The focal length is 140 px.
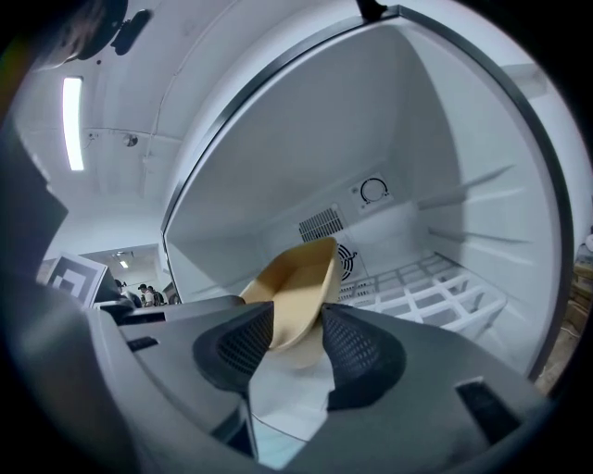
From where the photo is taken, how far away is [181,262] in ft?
0.645

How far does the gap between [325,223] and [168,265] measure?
29.9 centimetres

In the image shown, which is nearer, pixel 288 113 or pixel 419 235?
pixel 288 113

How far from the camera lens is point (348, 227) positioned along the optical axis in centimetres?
24.9

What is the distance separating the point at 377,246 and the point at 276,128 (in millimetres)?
230

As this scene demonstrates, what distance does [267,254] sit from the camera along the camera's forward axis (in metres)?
0.350

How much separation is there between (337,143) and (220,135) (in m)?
0.115

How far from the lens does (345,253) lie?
254mm

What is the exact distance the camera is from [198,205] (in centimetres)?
15.2

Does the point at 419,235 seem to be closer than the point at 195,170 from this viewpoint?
No

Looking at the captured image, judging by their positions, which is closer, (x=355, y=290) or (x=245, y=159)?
(x=245, y=159)

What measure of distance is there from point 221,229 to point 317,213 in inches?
7.37

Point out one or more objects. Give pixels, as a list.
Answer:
- tan container (297, 287)
- white grid shelf (435, 287)

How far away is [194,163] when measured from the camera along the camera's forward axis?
10.9 centimetres

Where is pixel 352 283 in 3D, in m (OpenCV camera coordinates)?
(0.102, 0.091, 0.242)

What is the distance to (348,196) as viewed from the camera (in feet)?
0.799

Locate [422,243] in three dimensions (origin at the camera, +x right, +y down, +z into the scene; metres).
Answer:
(0.206, 0.015, 0.184)

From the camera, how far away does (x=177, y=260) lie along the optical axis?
0.193 meters
